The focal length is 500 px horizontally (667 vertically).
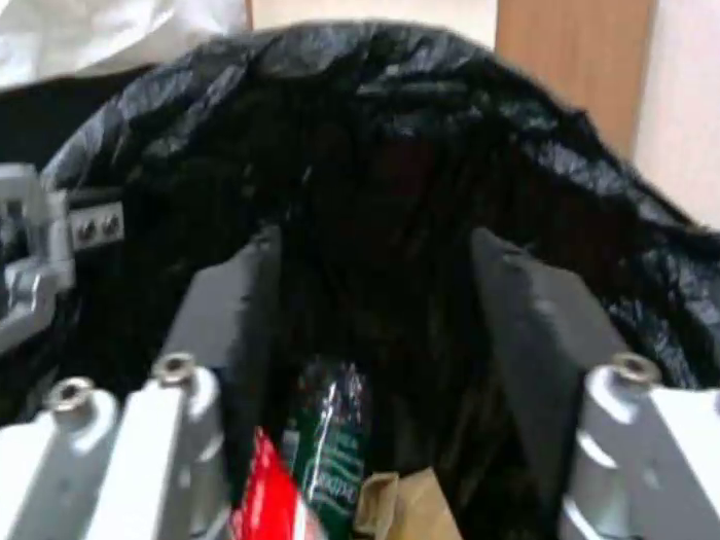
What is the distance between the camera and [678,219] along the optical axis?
20.3 cm

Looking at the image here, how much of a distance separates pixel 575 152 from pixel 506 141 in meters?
0.03

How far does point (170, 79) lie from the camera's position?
0.693ft

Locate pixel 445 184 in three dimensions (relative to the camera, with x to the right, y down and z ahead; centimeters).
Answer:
(4.3, -3.2, 25.8)

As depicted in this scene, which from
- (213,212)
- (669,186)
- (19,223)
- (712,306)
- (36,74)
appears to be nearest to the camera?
(19,223)

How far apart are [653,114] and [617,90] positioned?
0.10 m

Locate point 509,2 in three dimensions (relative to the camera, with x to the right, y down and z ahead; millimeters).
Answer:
(119, -160, 406)

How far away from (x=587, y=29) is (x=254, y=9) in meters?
0.39

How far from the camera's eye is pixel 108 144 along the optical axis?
19.8 cm

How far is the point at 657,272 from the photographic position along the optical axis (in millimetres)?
205

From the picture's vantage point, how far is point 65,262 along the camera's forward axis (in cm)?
16.5

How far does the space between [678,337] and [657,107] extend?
1.770 ft

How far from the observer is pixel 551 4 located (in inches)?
17.74

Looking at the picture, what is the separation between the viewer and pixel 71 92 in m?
0.60

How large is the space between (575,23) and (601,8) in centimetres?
5.3

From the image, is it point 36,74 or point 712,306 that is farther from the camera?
point 36,74

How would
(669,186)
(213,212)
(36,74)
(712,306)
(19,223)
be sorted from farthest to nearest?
(669,186) → (36,74) → (213,212) → (712,306) → (19,223)

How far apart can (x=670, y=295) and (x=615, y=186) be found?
0.04 metres

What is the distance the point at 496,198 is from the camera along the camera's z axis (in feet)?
0.82

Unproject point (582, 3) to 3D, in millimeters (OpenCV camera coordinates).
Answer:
(213, -192, 490)

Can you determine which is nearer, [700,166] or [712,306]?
[712,306]

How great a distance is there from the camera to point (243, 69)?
0.717 feet

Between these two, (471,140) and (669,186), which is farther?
(669,186)
